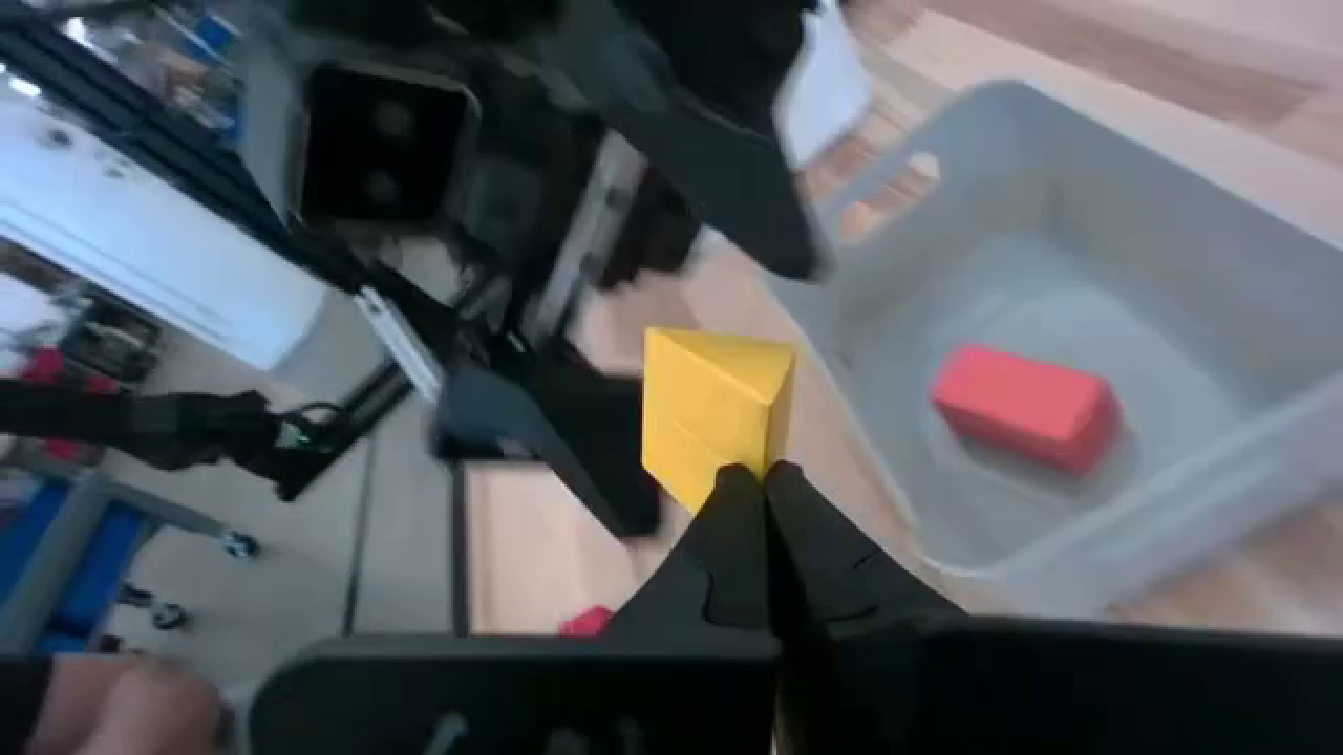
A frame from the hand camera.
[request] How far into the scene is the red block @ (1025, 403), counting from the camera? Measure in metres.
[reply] 0.258 m
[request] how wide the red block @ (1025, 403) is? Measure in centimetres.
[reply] 3.6 cm
